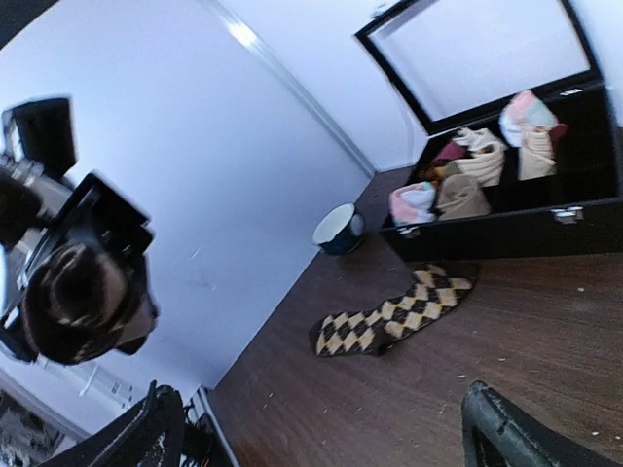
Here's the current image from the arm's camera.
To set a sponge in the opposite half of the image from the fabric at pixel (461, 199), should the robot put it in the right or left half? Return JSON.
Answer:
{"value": "left"}
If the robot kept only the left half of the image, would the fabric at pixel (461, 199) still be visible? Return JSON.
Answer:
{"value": "no"}
